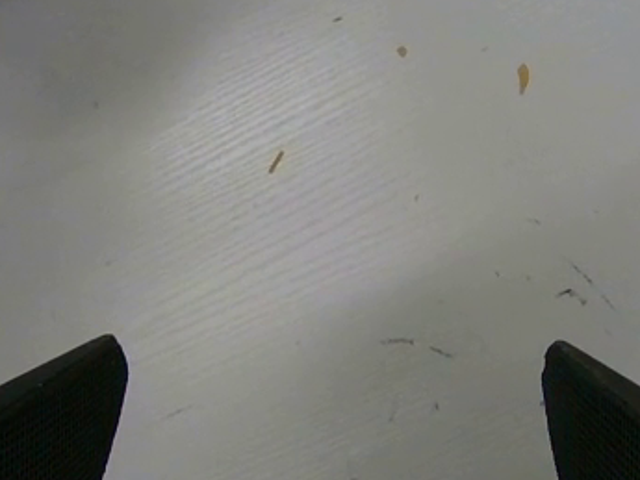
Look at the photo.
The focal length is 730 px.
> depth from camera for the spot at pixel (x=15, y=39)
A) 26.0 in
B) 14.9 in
B) 14.9 in
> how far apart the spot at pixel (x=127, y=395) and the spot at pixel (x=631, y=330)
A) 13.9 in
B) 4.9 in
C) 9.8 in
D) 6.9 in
C) 9.8 in
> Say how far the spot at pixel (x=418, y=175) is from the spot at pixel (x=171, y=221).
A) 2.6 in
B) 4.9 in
B) 4.9 in
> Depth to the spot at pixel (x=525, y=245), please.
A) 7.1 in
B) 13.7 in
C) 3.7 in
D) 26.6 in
B) 13.7 in
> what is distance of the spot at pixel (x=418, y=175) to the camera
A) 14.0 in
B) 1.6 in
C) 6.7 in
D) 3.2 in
A) 14.0 in
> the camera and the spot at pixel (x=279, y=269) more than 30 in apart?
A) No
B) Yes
A) No
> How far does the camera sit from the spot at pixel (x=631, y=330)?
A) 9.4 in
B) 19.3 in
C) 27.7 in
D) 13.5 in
D) 13.5 in
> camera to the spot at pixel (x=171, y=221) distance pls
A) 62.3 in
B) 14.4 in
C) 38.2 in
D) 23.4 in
B) 14.4 in
